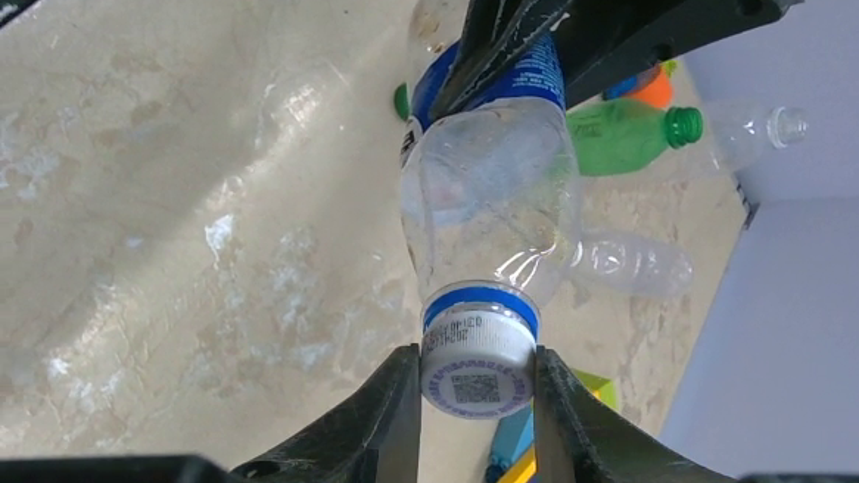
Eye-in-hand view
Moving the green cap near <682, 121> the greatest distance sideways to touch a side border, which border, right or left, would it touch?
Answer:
left
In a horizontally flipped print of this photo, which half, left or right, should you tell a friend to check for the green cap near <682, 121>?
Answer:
left
